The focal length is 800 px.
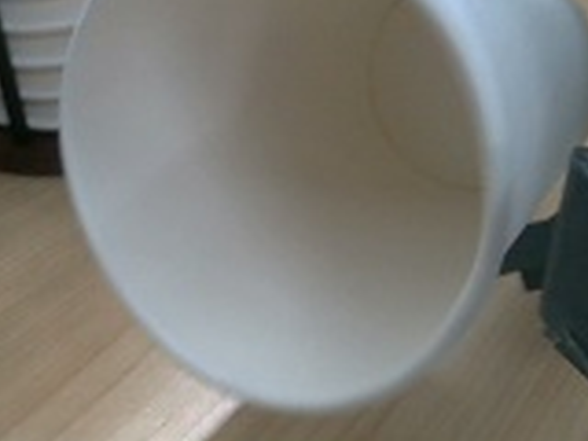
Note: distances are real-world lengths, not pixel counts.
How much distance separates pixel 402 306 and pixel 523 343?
95mm

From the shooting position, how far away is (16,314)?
0.786 ft

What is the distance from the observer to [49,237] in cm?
26.4

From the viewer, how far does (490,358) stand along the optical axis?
24.6 centimetres

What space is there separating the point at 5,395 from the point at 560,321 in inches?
6.71

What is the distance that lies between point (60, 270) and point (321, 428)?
0.10 m

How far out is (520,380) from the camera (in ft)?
0.79

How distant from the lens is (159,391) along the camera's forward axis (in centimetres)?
22.6

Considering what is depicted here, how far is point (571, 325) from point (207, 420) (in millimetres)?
144

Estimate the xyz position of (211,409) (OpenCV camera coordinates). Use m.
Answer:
(-0.024, 0.053, 0.224)

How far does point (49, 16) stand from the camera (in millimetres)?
250

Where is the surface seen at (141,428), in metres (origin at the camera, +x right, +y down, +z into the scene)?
(-0.042, 0.057, 0.217)

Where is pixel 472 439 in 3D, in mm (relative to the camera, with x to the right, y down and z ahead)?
(46, 59, 226)

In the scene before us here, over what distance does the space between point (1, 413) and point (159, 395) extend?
1.76 inches

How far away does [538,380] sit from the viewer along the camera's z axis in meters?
0.24

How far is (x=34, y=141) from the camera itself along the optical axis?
10.92 inches

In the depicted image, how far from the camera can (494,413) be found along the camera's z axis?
23.3cm

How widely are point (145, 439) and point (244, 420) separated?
0.091 feet
